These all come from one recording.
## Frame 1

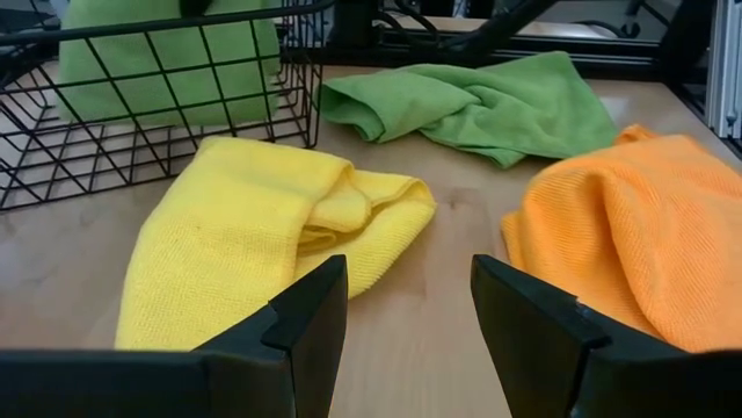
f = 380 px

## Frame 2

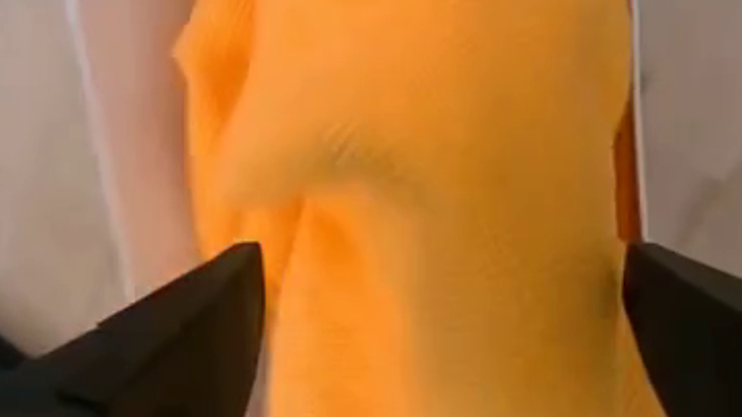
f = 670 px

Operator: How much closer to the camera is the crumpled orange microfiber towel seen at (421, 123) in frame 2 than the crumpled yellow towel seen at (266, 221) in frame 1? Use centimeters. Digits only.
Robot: 9.0
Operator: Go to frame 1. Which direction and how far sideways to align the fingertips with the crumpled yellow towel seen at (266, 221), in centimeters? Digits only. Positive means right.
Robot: -7.0
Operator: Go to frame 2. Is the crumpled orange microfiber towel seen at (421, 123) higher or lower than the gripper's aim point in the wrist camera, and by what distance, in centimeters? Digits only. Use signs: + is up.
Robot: 2.2
